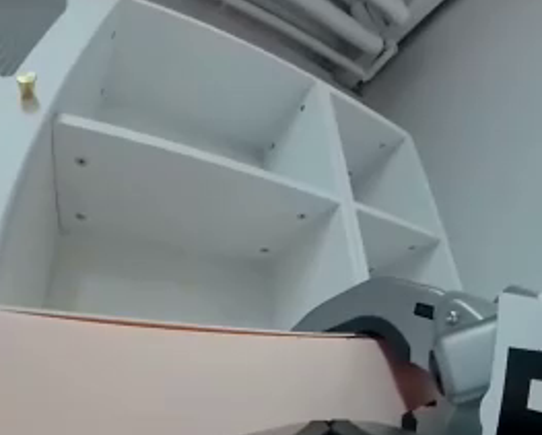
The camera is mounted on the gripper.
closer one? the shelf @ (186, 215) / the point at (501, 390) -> the point at (501, 390)
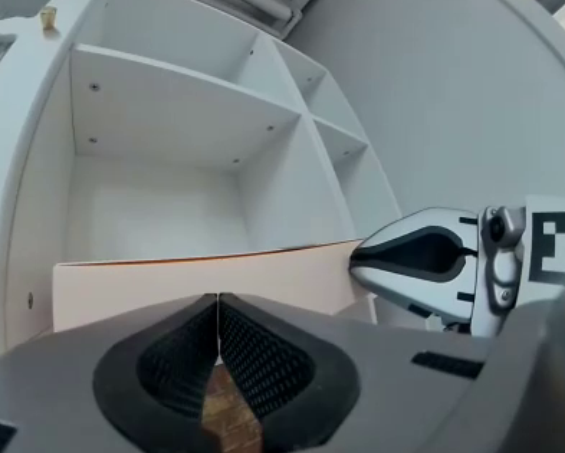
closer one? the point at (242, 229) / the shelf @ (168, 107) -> the shelf @ (168, 107)
